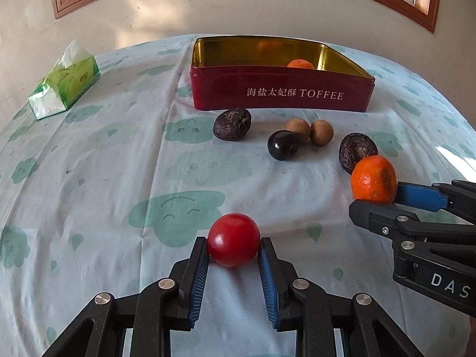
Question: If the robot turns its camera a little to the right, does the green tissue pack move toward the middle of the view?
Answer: no

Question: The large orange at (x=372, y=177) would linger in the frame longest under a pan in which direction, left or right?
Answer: right

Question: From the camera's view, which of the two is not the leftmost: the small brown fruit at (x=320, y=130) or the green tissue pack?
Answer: the small brown fruit

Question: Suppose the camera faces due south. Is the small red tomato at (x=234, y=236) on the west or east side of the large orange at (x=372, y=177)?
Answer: east

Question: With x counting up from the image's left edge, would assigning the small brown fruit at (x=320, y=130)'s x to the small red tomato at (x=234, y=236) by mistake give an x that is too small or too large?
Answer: too large

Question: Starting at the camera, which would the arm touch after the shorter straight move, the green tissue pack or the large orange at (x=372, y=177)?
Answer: the large orange

